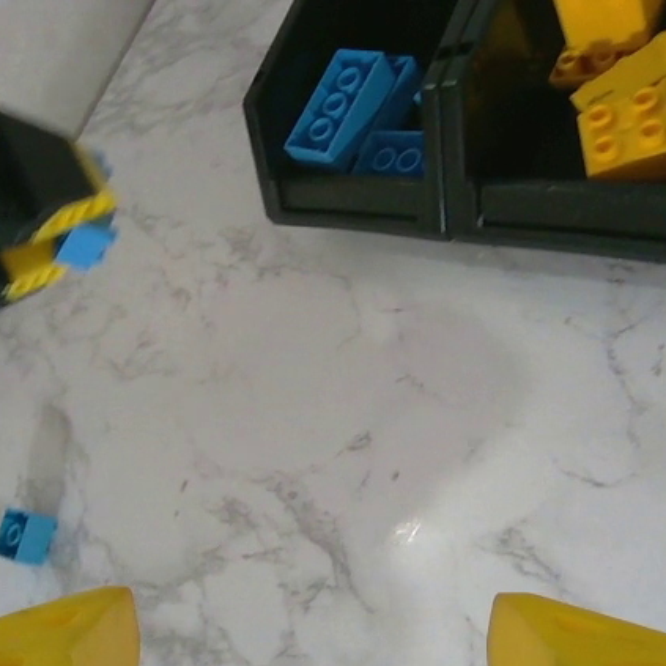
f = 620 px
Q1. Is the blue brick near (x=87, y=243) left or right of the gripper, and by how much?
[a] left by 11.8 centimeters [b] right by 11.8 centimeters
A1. a

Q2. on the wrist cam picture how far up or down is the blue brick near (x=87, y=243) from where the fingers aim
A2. Up by 0.5 centimeters

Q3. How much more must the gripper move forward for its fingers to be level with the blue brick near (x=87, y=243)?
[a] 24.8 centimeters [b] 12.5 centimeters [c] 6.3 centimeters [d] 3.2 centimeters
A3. a

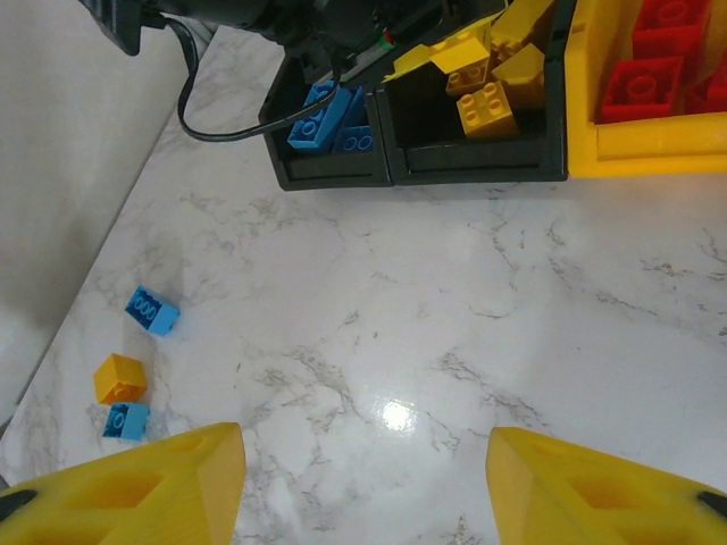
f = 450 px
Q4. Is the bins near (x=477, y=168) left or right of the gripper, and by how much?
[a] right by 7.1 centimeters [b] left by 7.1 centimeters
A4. a

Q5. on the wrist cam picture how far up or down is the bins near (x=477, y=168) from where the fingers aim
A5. Up by 1.5 centimeters

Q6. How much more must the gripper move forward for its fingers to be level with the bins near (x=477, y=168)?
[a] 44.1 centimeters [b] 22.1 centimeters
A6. b

